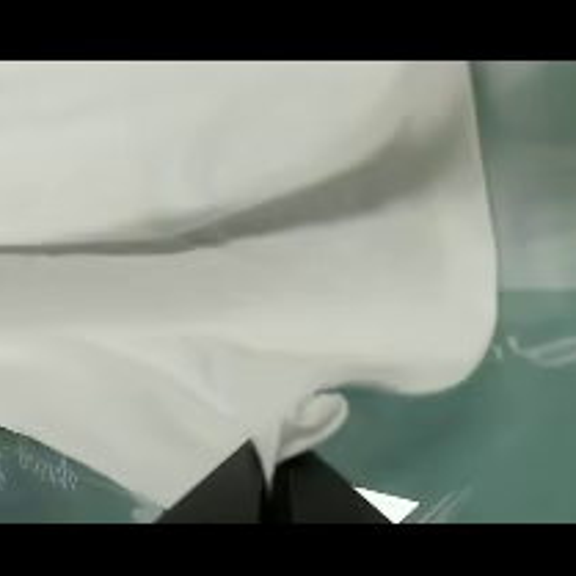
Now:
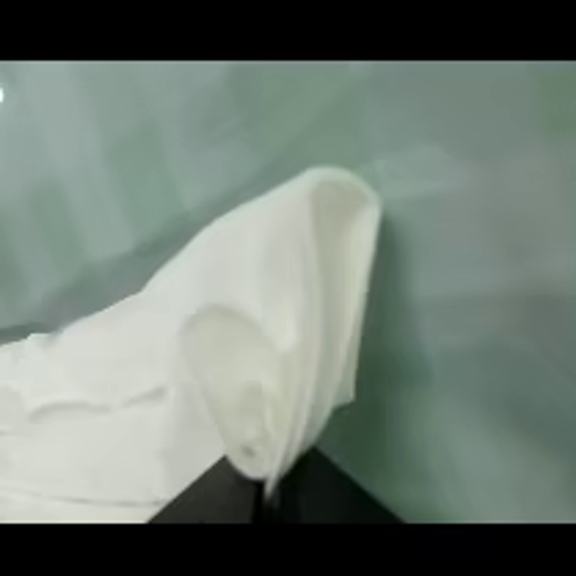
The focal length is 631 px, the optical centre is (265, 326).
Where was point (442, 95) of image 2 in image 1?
out of view
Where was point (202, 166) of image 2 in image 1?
out of view
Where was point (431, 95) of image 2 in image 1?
out of view
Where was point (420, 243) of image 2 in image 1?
out of view
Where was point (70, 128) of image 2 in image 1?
out of view
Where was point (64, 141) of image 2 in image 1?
out of view
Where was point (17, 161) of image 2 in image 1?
out of view
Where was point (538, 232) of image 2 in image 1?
out of view
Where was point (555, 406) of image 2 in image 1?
out of view
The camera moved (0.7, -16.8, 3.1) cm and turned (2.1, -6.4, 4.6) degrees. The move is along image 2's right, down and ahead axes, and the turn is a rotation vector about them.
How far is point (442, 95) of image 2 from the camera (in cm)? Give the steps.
In image 1: out of view, so can't triangulate
Estimated depth ≈ 12.9 cm
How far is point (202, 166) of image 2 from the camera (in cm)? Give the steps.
In image 1: out of view, so can't triangulate
Estimated depth ≈ 19.3 cm
